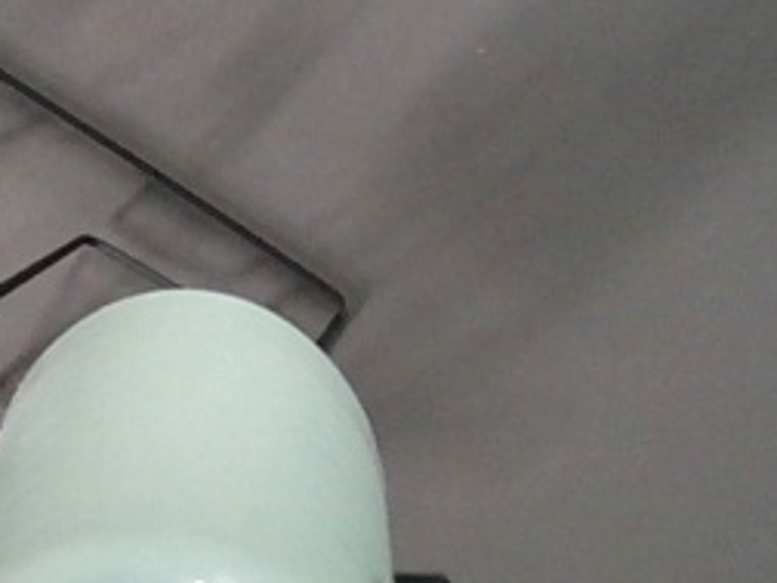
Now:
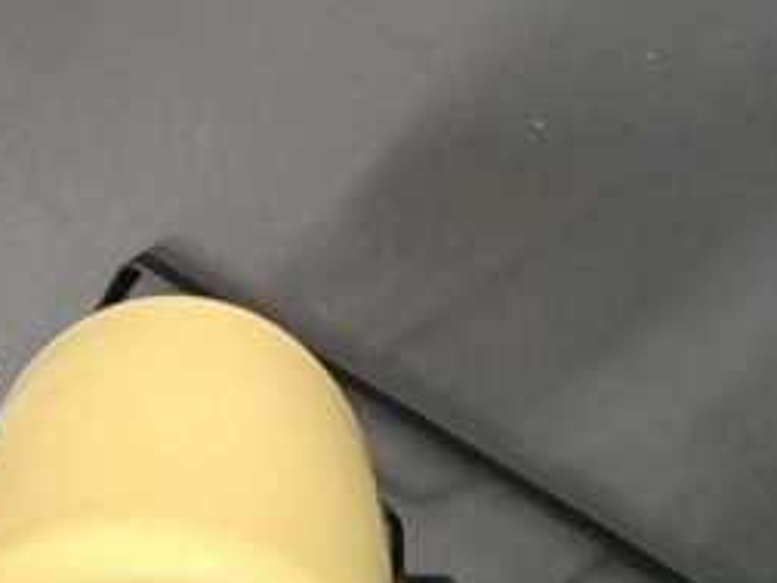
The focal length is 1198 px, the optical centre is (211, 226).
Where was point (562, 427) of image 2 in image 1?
[113, 77]
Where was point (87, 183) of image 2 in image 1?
out of view
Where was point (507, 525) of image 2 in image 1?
[69, 163]
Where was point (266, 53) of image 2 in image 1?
out of view
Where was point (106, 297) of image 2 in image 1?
out of view
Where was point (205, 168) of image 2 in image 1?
out of view
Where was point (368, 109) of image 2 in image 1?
out of view
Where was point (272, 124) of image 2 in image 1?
out of view
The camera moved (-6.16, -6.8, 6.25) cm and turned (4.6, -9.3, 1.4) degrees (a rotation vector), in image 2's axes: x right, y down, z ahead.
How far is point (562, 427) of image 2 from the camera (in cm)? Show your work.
In image 1: (113, 77)
Lens distortion: small
With the camera's turn undone = (113, 77) rotated by (-4.6, 9.3, -1.4) degrees = (306, 174)
Parallax in x = 306 - 562 = -256 px
Pixels from centre = 306 - 211 = 95 px
Depth = (focal length * move right - pixels from centre * move ahead) / parallax = (1198 * (-6.16) - 95 * 6.25) / (-256) = (-7379.68 - 593.75) / (-256) = -7973.43 / (-256) = 31.1 cm
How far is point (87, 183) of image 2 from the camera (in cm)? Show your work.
In image 1: out of view, so can't triangulate
Depth by eye ≈ 31.9 cm
